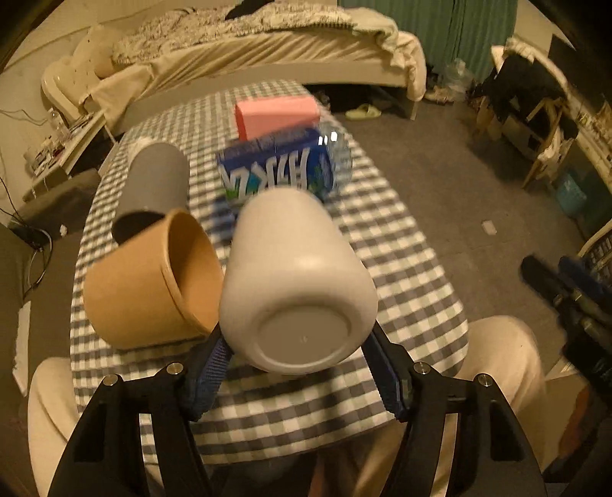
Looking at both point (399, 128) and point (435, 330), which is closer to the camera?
point (435, 330)

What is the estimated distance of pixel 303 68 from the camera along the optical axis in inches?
34.96

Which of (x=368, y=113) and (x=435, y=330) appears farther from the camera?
(x=368, y=113)

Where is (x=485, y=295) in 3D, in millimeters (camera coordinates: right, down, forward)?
(708, 127, 673)

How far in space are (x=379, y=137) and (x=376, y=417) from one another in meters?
1.32

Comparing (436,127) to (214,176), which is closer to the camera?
(214,176)

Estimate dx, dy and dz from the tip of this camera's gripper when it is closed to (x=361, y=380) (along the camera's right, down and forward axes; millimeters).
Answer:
(46, 50, 19)

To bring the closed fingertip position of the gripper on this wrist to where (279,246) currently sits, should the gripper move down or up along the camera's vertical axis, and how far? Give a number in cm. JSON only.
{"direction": "up", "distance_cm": 4.0}

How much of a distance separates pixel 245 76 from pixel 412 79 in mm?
921

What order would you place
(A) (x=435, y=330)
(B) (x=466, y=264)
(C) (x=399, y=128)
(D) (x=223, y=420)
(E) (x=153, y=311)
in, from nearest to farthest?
1. (E) (x=153, y=311)
2. (D) (x=223, y=420)
3. (A) (x=435, y=330)
4. (B) (x=466, y=264)
5. (C) (x=399, y=128)

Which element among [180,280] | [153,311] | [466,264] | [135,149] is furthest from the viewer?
[466,264]

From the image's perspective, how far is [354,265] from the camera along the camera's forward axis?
0.281 ft

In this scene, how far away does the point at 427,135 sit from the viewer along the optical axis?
115.2 cm

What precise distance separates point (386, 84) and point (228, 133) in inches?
49.51

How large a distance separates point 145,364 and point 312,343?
15.8cm

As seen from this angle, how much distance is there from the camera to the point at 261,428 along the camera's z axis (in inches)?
5.31

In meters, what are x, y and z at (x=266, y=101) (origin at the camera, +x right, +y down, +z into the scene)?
(-0.036, -0.189, 0.229)

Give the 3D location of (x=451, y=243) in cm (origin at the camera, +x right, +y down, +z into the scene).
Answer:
(60.9, -7.2, 78.2)

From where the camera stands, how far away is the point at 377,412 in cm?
13.7

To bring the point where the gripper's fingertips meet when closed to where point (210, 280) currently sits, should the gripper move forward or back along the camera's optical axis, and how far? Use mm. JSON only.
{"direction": "forward", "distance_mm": 53}

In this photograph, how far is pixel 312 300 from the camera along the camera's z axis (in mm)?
78

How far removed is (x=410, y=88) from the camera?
3.230 ft

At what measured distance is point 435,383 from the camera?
0.207ft

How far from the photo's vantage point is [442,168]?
99.7 cm

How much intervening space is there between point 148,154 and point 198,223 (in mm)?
109

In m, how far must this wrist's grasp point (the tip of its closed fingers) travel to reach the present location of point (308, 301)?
0.06

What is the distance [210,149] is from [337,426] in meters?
0.34
